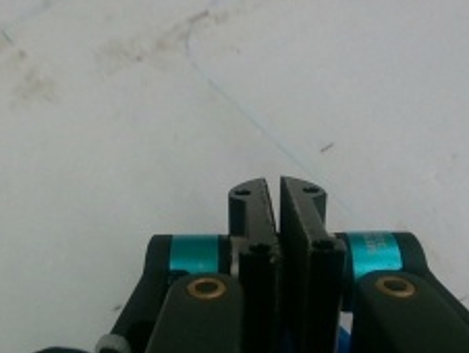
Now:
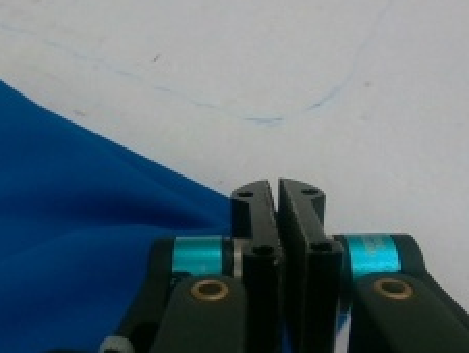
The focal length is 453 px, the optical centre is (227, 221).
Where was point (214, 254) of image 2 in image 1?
moved
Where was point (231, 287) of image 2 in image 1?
on the gripper
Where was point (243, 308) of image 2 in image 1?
on the gripper
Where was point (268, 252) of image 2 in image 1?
on the gripper
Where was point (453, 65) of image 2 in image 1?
out of view
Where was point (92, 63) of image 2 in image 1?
out of view
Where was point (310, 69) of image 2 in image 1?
out of view
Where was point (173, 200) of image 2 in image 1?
moved
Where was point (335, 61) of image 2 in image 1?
out of view
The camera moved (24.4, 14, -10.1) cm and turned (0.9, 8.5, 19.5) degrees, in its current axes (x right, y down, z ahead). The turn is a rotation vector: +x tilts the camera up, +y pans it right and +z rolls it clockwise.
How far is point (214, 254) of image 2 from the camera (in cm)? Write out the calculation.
Match in image 1: it moved, so can't triangulate
Estimated depth ≈ 8.6 cm
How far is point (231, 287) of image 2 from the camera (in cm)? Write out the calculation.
Match in image 1: it moves with the camera, so can't triangulate
Estimated depth ≈ 7.3 cm
